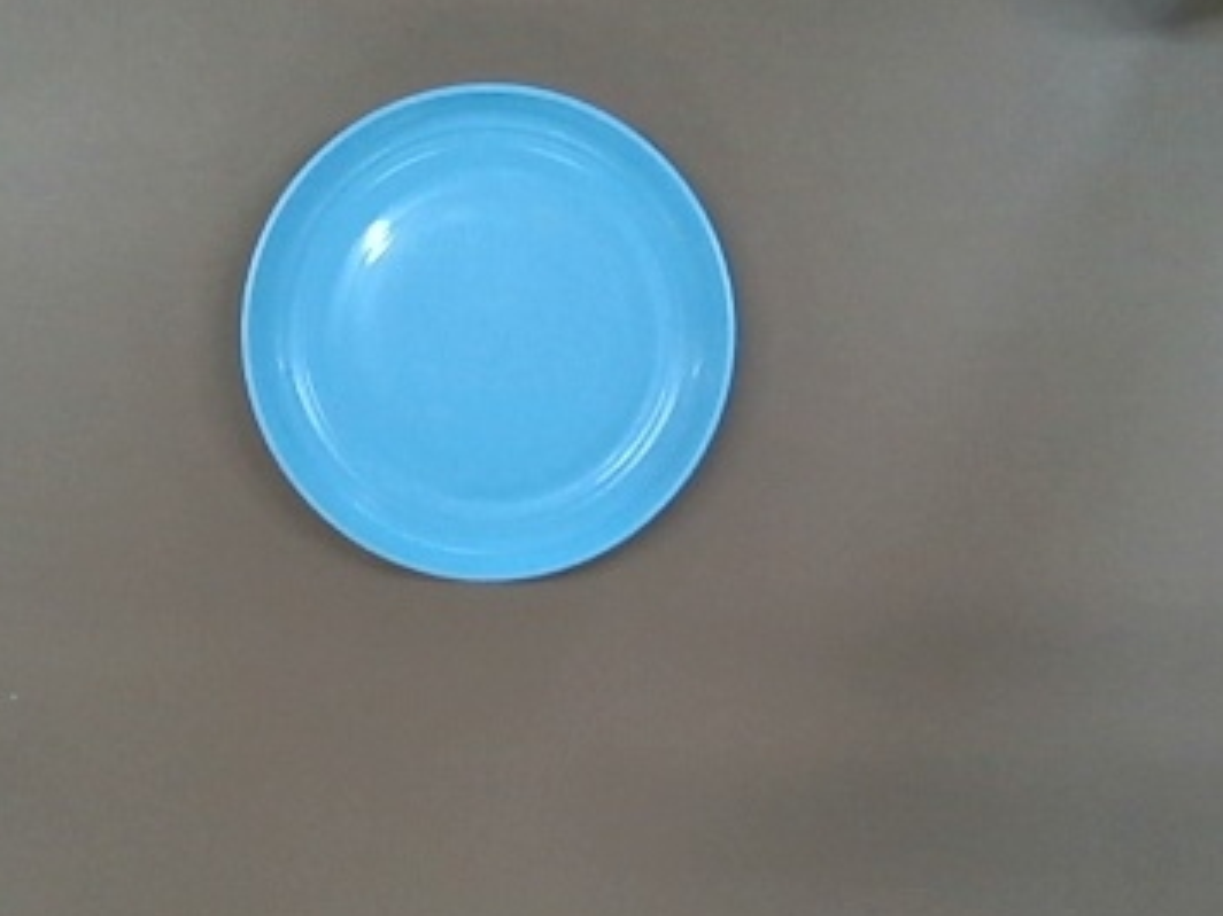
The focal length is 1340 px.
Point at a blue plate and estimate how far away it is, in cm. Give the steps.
Location: (490, 332)
Endpoints: (487, 87), (487, 580)
Apparent size = 580 - 87 = 493 px
Real size ≈ 20.1 cm
Distance = focal length · real size / apparent size = 1340 · 20.1 / 493 = 54.6 cm
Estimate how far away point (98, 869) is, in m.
0.600
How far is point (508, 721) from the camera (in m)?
0.587
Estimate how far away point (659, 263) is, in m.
0.545
